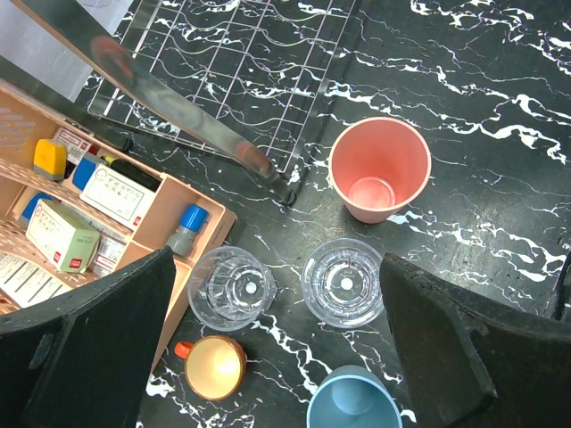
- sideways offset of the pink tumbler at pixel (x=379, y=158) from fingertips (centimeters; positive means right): 11
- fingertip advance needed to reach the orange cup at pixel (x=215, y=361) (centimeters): 4
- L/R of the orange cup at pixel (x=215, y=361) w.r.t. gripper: left
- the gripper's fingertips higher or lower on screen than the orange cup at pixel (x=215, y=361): higher
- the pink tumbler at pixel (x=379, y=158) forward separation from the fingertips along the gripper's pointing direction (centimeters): 21
